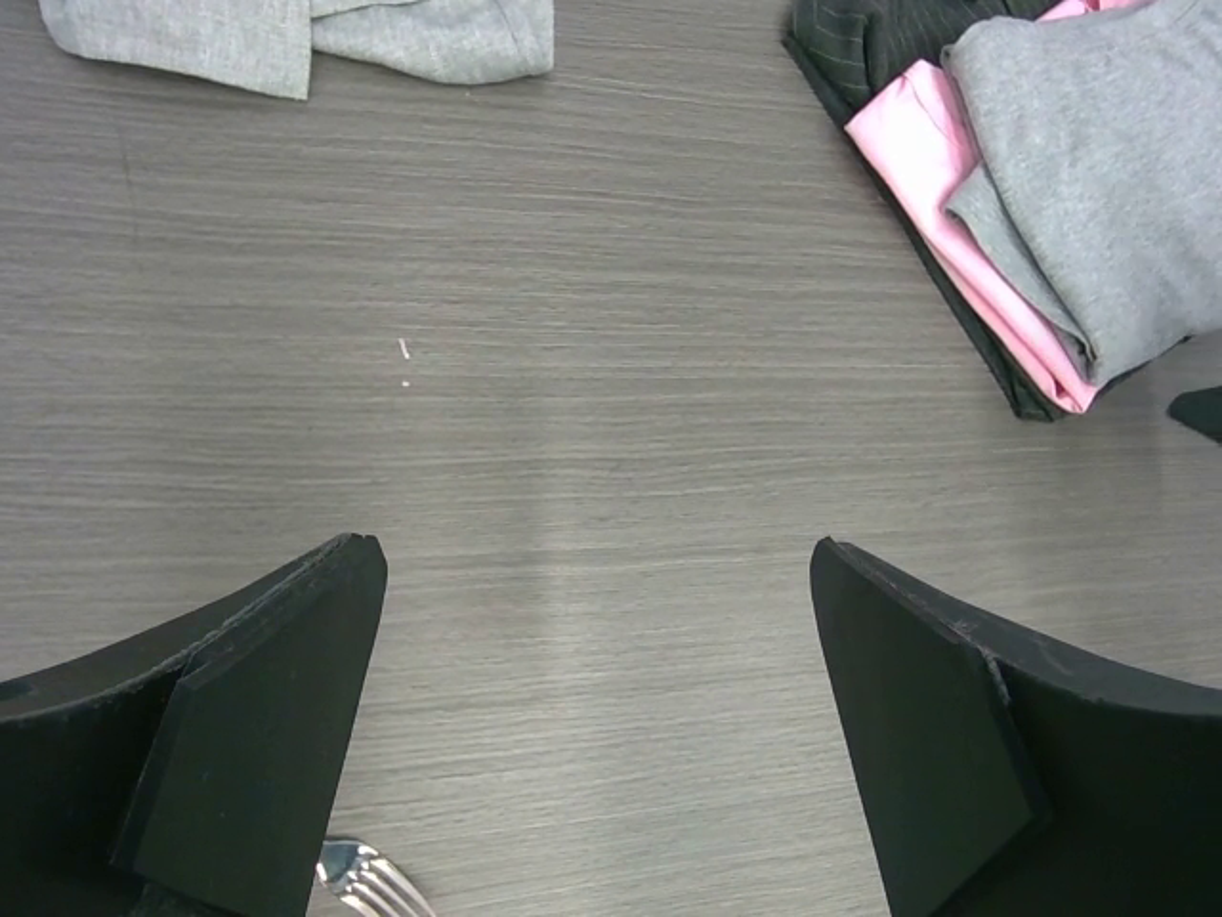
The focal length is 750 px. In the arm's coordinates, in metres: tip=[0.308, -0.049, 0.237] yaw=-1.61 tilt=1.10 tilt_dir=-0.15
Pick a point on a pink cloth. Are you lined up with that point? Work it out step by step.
Pink cloth: at (909, 132)
Spot straight below the gripper: (500, 594)
Gap right in the image ≈ 0.222 m
Gap up in the image ≈ 0.259 m
Image right, in the arm's axes = (cos(yaw), sin(yaw)) = (cos(-1.61), sin(-1.61)) = (-0.039, -0.999)
Image up, in the arm's axes = (-sin(yaw), cos(yaw)) = (0.999, -0.039)
Move = gap right · image right + gap up · image up = 0.222 · (-0.039, -0.999) + 0.259 · (0.999, -0.039) = (0.250, -0.232) m
Target = tip + move = (0.308, -0.049) + (0.250, -0.232) = (0.558, -0.281) m
Distance to move = √(0.250² + (-0.232)²) = 0.341 m
Lined up (within 0.02 m)? 0.341 ≥ 0.02, so no
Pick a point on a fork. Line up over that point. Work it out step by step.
Fork: at (350, 870)
Spot straight below the gripper: (500, 594)
Gap right in the image ≈ -0.062 m
Gap up in the image ≈ -0.121 m
Image right, in the arm's axes = (cos(yaw), sin(yaw)) = (cos(-1.61), sin(-1.61)) = (-0.039, -0.999)
Image up, in the arm's axes = (-sin(yaw), cos(yaw)) = (0.999, -0.039)
Move = gap right · image right + gap up · image up = -0.062 · (-0.039, -0.999) + (-0.121) · (0.999, -0.039) = (-0.118, 0.067) m
Target = tip + move = (0.308, -0.049) + (-0.118, 0.067) = (0.190, 0.018) m
Distance to move = √((-0.118)² + 0.067²) = 0.136 m
Already lined up (within 0.02 m)? 0.136 ≥ 0.02, so no
